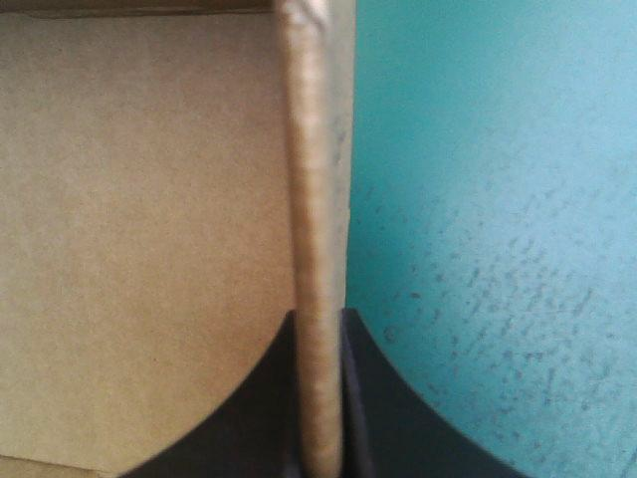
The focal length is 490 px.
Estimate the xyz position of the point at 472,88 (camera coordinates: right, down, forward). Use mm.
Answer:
(87, -72, 278)

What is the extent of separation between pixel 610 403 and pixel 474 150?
13.7cm

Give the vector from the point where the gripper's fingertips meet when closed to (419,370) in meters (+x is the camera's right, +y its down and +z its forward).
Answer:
(0.050, 0.046, 0.126)

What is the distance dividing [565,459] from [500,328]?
0.203ft

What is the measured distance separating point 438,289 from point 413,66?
0.131m

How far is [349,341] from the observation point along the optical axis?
0.101m

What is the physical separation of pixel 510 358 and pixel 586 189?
9.3 cm

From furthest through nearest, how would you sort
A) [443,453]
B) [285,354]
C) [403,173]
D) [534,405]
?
1. [403,173]
2. [534,405]
3. [285,354]
4. [443,453]

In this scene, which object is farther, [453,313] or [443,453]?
[453,313]

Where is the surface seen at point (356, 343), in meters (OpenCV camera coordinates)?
(0.008, 0.026, 0.101)

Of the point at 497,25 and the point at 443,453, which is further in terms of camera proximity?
the point at 497,25

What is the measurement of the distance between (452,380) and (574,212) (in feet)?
0.339

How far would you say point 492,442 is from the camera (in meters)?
0.232

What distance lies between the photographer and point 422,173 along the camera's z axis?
273 millimetres

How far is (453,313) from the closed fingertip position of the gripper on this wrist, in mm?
147

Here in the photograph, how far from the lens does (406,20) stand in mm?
298

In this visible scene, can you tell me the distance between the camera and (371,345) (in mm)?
99

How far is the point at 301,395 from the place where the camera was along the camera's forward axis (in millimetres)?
81

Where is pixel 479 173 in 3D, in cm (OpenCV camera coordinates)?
(8.7, -2.3, 26.6)

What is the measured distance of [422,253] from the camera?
0.861 ft

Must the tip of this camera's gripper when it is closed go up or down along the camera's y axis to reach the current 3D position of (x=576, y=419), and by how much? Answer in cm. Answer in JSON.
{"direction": "down", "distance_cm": 6.1}

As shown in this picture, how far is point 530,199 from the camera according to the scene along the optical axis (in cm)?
25.5

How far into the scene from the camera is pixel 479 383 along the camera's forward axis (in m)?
0.240

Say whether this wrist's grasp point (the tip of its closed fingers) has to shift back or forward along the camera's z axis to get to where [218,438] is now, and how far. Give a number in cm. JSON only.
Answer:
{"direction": "back", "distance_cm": 5.5}

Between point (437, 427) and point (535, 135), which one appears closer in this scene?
point (437, 427)

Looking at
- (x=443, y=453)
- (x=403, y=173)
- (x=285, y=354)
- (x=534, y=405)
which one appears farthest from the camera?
(x=403, y=173)

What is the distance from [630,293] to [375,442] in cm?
21.4
